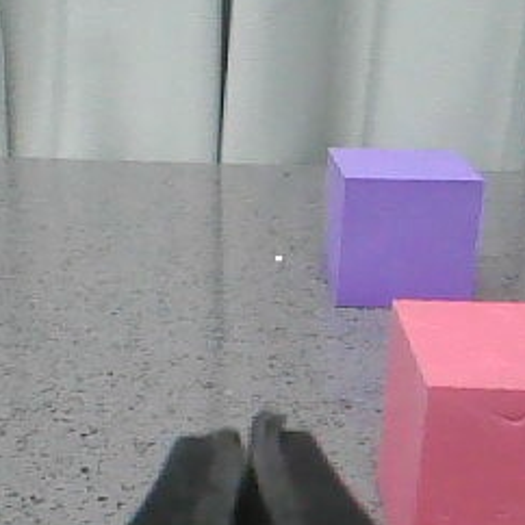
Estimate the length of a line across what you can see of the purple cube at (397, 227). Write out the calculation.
Real span ≈ 6.5 cm
Opposite edges: (329, 226), (479, 230)
Span in pixels = √((479 − 329)² + (230 − 226)²) = 150 px
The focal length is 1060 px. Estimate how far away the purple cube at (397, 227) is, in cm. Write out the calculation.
Depth = focal length × real span / span in pixels = 1060 × 6.5 / 150 = 45.9 cm
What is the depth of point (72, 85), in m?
0.711
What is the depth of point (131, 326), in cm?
44.8
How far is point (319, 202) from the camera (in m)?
0.641
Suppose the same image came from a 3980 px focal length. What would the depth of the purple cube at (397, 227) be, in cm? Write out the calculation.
Depth = focal length × real span / span in pixels = 3980 × 6.5 / 150 = 172.5 cm
